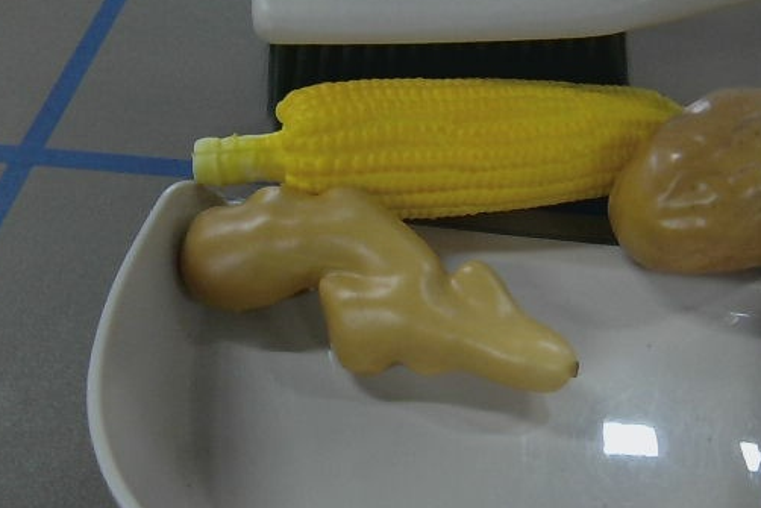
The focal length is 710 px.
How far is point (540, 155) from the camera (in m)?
0.239
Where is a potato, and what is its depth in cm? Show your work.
Location: (734, 187)
Edges: (734, 90), (734, 270)
Apparent size = 270 - 90 = 180 px
Physical size ≈ 6.0 cm
Depth = focal length × physical size / apparent size = 710 × 6.0 / 180 = 23.7 cm
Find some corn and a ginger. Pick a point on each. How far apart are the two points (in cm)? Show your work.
Corn: pixel (437, 146), depth ≈ 23.1 cm
Ginger: pixel (394, 308), depth ≈ 21.2 cm
Difference in the image plane ≈ 5.5 cm
Depth difference = 23.1 - 21.2 = 1.9 cm
Distance = √(difference in the image plane² + depth difference²) = √(5.5² + 1.9²) = 5.8 cm
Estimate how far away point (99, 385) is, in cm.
17.7
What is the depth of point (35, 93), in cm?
30.9
